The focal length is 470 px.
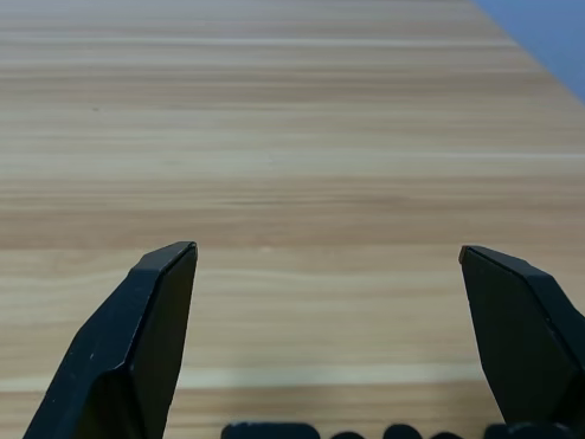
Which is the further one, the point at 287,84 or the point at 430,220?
the point at 287,84

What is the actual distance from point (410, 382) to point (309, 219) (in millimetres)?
102

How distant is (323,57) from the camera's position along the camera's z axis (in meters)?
0.388

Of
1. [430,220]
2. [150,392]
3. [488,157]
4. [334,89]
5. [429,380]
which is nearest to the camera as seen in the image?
[150,392]

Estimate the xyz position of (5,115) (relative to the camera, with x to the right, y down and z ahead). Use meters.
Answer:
(-0.202, -0.073, 0.327)

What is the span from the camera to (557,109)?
0.353m

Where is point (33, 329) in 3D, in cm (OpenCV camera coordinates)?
(-10.7, 4.6, 19.0)

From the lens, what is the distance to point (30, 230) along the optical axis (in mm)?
237

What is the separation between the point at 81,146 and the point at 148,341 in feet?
0.798

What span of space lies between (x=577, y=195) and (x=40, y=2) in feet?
1.717

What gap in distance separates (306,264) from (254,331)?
4.6 centimetres

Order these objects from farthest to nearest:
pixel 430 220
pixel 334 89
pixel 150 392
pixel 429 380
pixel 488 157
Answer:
pixel 334 89 > pixel 488 157 > pixel 430 220 > pixel 429 380 > pixel 150 392

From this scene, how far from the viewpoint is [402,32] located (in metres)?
0.437

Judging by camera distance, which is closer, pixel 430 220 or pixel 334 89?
pixel 430 220

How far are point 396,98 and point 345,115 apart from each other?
4.4cm

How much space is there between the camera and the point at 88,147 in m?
0.290

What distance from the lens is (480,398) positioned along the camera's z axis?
18.1 centimetres

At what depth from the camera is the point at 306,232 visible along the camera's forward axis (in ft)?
0.801

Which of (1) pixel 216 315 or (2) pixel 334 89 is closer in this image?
(1) pixel 216 315

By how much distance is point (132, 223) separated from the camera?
240 millimetres

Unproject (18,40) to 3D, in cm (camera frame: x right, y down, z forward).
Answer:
(-24.6, -16.0, 41.9)

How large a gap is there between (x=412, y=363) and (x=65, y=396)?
153 millimetres

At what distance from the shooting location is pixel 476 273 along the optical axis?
118 mm
